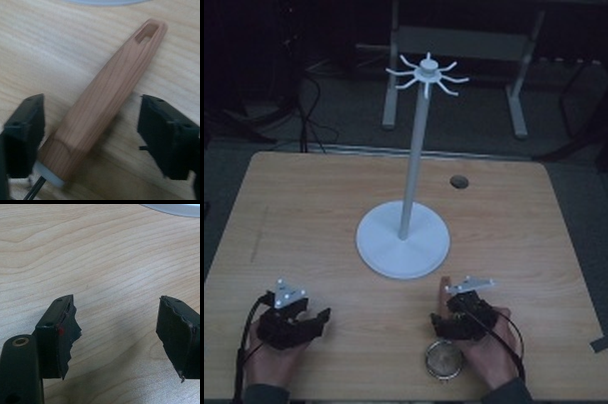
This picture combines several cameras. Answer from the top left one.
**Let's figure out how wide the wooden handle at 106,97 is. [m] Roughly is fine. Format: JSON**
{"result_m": 0.02}

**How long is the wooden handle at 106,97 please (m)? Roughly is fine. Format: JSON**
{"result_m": 0.12}

